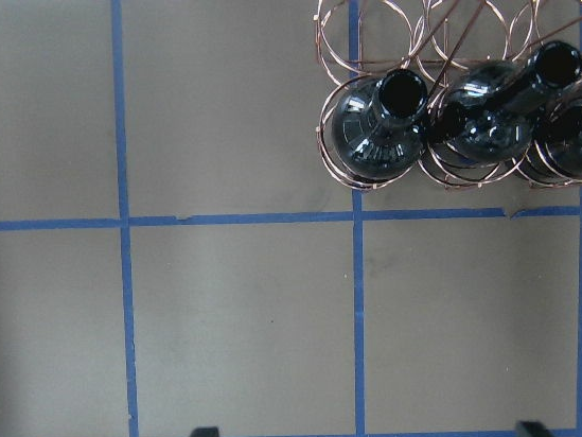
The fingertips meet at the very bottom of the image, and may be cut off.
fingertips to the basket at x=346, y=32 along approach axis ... 0.37 m
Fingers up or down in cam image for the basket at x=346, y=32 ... up
